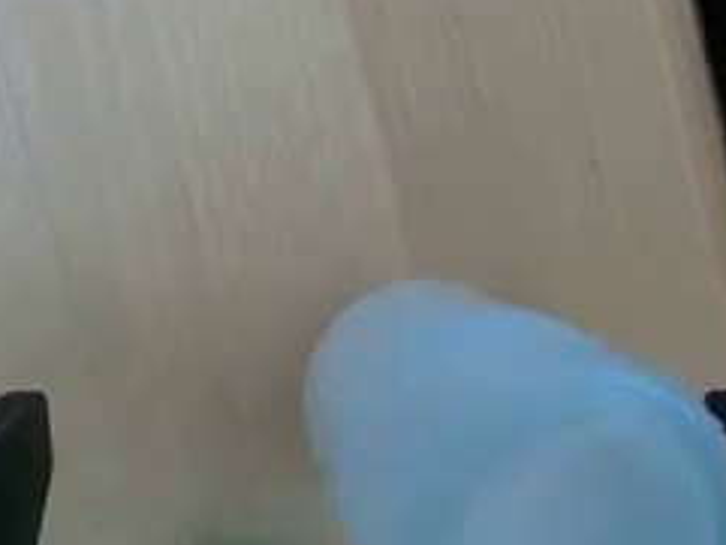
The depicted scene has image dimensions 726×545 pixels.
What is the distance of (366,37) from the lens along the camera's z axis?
13.5 centimetres

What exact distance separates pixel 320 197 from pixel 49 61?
1.61 inches

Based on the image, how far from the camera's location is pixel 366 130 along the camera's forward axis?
136 millimetres

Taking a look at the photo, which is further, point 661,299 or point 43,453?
point 661,299

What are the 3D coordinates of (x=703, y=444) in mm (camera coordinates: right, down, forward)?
(27, 14, 81)

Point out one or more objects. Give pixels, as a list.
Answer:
- clear bottle (531, 492)

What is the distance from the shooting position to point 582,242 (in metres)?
0.14

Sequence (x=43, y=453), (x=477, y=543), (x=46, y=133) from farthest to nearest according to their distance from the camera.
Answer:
(x=46, y=133) > (x=43, y=453) > (x=477, y=543)

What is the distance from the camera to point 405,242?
0.14 meters

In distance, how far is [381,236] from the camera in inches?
5.40

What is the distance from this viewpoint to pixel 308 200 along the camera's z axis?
13.5 centimetres

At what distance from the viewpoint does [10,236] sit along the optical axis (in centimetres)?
12.8

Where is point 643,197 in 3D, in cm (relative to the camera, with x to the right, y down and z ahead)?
(4.0, -1.1, 14.4)

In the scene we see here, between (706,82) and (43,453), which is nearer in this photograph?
(43,453)

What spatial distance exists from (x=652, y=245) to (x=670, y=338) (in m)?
0.01

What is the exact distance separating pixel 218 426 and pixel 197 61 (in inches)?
1.98

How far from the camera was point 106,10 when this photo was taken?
0.13m
